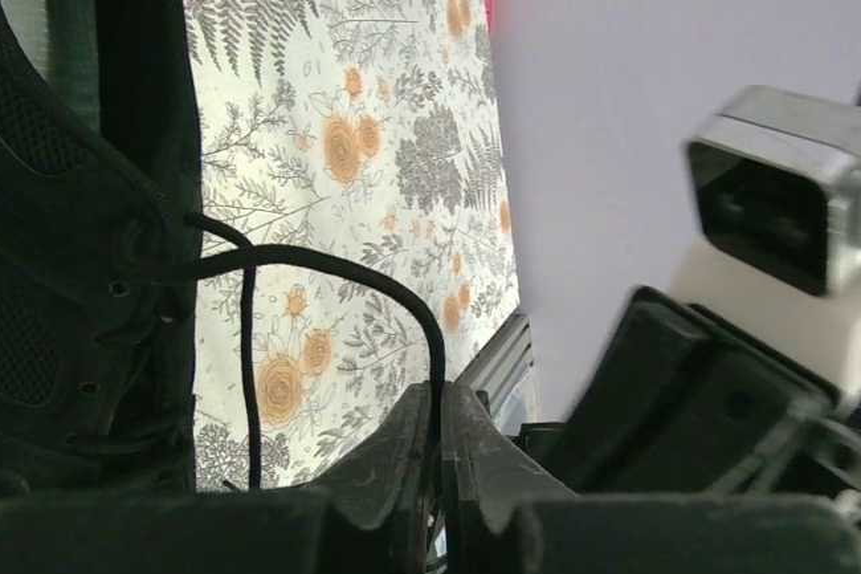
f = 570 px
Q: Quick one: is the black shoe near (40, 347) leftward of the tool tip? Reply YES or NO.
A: YES.
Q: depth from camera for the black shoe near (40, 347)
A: About 14.0 cm.
